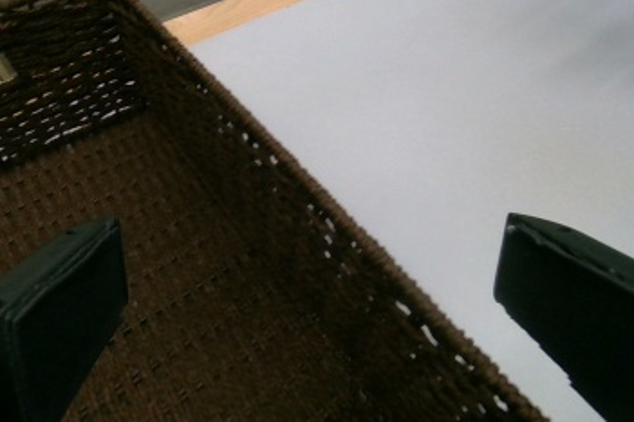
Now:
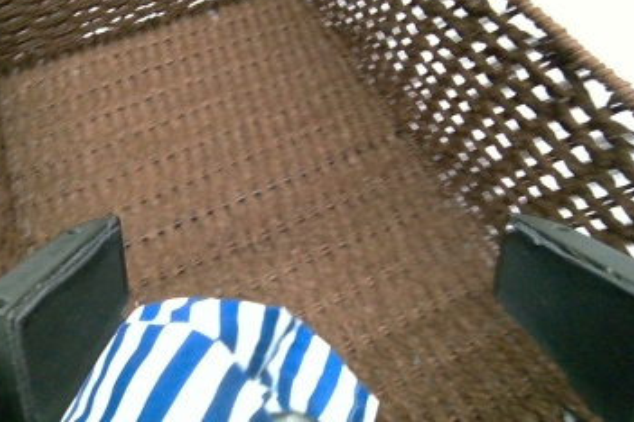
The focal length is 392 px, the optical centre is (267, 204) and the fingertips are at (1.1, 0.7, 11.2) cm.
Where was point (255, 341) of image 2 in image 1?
out of view
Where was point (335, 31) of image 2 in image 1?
[188, 154]
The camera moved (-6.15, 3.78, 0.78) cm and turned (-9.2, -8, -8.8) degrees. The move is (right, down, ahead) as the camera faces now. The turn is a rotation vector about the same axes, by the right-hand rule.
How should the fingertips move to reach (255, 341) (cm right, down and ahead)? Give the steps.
Same point in image 1: out of view, so can't triangulate
Estimated depth ≈ 15.0 cm
Right of the camera = (x − centre x) × depth / focal length = (255 − 267) × 15.0 / 392 = -0.5 cm
Down from the camera = (y − centre y) × depth / focal length = (341 − 204) × 15.0 / 392 = 5.2 cm
Offset = (right, down, depth) − fingertips = (-0.5, 5.2, 15.0) − (1.1, 0.7, 11.2) = (-1.6, 4.5, 3.8) cm
Between the fingers? no
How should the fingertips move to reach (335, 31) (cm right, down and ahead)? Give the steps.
Same point in image 1: (188, 154)
Lens distortion: small
With the camera's turn undone = (188, 154) rotated by (9.2, 8, 8.8) degrees = (255, 82)
Parallax in x = 255 − 335 = -80 px
Pixels from centre = 255 − 267 = -12 px
Depth = (focal length × move right − pixels from centre × move ahead) / parallax = (392 × (-6.15) − (-12) × 0.78) / (-80) = (-2410.8 − (-9.36)) / (-80) = -2401.44 / (-80) = 30.0 cm
Right of the camera ≈ 5.2 cm
Down from the camera ≈ -13.4 cm
Offset = (right, down, depth) − fingertips = (5.2, -13.4, 30.0) − (1.1, 0.7, 11.2) = (4.1, -14.1, 18.8) cm
Between the fingers? no
